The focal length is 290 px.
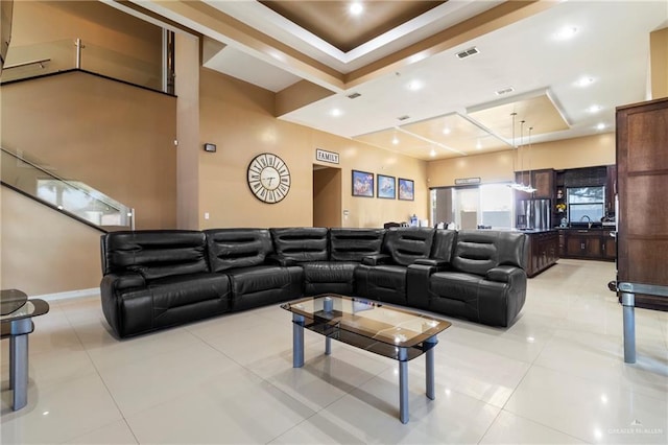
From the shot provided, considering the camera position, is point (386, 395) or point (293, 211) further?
point (293, 211)

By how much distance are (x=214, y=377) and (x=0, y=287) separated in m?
4.14

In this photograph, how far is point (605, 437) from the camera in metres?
1.53

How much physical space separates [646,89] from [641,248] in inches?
122

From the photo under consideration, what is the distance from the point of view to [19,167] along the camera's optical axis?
13.9 ft

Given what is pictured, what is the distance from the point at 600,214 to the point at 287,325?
9.01 m

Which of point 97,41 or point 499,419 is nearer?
point 499,419

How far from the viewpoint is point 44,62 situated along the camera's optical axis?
4.70 meters

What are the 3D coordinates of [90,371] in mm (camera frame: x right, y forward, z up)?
(-1887, 2283, -1152)

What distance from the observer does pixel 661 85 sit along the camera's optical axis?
3.58 m

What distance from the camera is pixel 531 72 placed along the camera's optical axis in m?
4.24

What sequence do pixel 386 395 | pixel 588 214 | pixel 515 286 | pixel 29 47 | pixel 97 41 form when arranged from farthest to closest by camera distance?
1. pixel 588 214
2. pixel 97 41
3. pixel 29 47
4. pixel 515 286
5. pixel 386 395

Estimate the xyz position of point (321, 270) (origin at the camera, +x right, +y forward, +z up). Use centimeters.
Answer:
(-17, 427, -69)

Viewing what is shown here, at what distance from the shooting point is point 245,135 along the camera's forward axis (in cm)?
546

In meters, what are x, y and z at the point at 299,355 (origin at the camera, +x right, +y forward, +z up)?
(-0.27, 2.30, -1.04)

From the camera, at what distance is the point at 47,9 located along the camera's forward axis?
533 centimetres

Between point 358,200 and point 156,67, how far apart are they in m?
5.30

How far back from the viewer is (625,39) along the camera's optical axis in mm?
3568

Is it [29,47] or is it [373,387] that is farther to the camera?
[29,47]

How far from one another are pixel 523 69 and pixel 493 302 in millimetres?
3335

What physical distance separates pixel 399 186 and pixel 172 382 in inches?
329

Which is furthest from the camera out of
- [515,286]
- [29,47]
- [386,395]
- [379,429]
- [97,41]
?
[97,41]

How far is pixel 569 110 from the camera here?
598 cm
